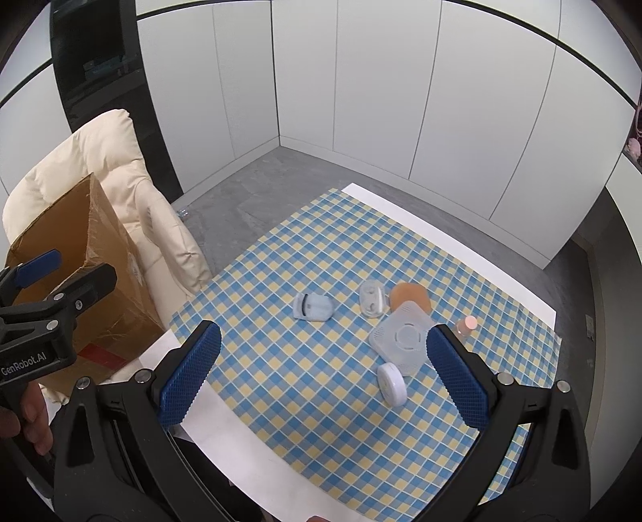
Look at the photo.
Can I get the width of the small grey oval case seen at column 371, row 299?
41 mm.
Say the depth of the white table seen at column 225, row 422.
244 mm.
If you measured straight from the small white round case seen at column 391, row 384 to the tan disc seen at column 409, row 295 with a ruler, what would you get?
146 mm.
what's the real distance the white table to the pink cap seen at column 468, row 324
336 mm.
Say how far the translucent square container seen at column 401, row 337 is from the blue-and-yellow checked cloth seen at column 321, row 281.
150 mm.
